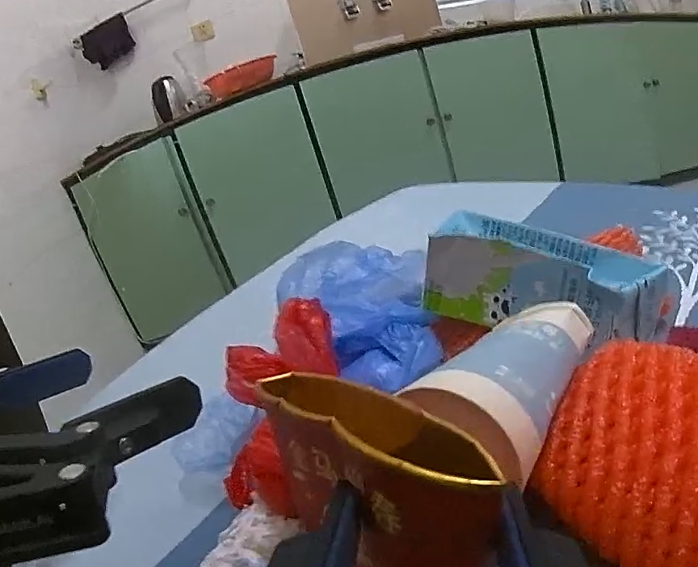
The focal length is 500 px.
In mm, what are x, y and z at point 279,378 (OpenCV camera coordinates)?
(-20, 26, 138)

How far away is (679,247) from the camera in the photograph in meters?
0.308

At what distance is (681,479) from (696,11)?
9.825 ft

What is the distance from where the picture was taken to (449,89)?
1.645m

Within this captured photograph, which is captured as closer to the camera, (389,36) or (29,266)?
(29,266)

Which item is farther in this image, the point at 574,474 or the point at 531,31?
the point at 531,31

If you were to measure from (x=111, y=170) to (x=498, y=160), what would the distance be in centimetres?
138.6

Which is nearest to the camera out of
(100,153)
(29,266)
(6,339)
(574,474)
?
(574,474)

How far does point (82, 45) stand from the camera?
1.815 meters

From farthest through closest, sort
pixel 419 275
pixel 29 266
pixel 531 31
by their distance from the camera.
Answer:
pixel 531 31 → pixel 29 266 → pixel 419 275

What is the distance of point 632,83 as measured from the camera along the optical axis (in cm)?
164.1

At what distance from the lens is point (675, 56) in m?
1.601

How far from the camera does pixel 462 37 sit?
1.581 m

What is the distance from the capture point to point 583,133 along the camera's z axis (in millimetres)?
1721

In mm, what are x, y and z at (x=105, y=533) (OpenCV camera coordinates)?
(-63, 57, 101)

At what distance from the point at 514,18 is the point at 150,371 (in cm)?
177.2

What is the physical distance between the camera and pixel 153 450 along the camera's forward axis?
29.5cm

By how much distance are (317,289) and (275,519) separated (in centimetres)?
12.4

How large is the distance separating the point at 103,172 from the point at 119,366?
2.311 ft

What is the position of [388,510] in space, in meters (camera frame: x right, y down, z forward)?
(0.008, 0.051, 0.103)

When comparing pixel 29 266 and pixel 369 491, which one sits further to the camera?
pixel 29 266

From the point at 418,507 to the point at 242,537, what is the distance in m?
0.103

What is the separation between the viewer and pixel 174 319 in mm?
1792
